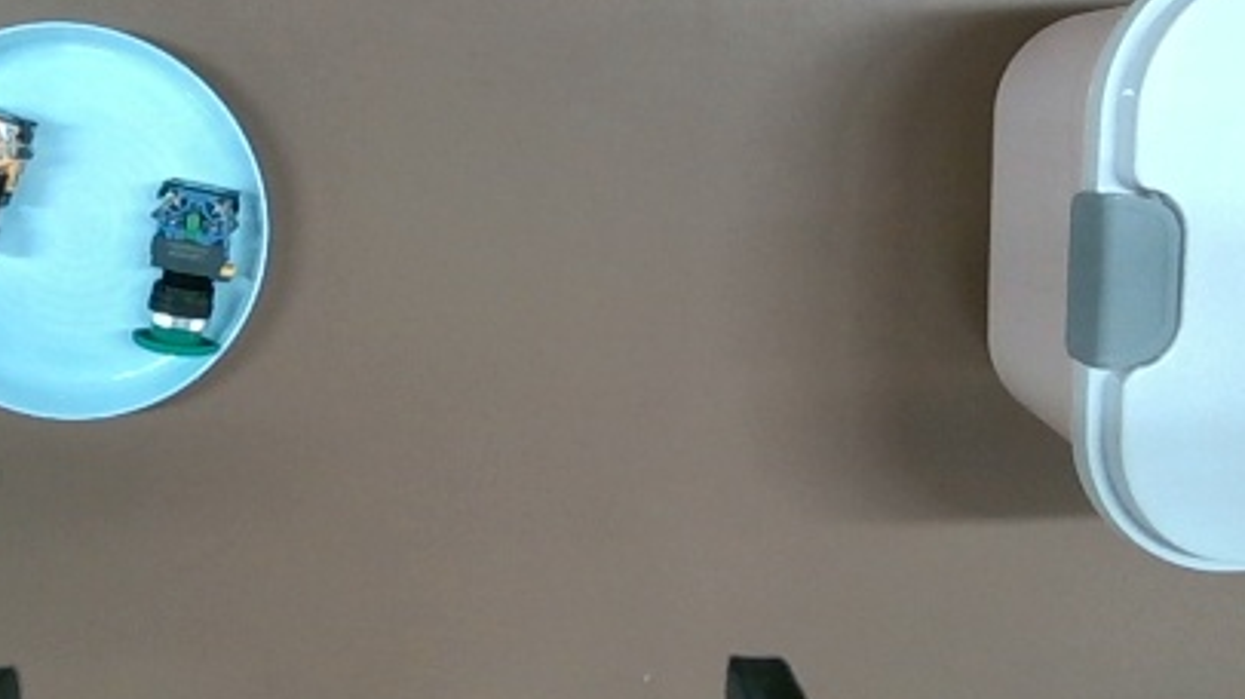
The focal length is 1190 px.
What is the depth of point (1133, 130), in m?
0.42
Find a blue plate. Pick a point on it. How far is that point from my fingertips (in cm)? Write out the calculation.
Where the fingertips would meet: pixel (383, 686), depth ≈ 16.4 cm
Blue plate: pixel (29, 329), depth ≈ 56.7 cm
Ahead = object depth - fingertip depth = 56.7 - 16.4 = 40.3 cm
Right of the fingertips ≈ -19.5 cm
Down from the fingertips ≈ -1.8 cm
Straight-line distance = √(ahead² + right² + down²) = √(40.3² + (-19.5)² + (-1.8)²) = 44.8 cm
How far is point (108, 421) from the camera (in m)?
0.58
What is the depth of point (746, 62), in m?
0.56
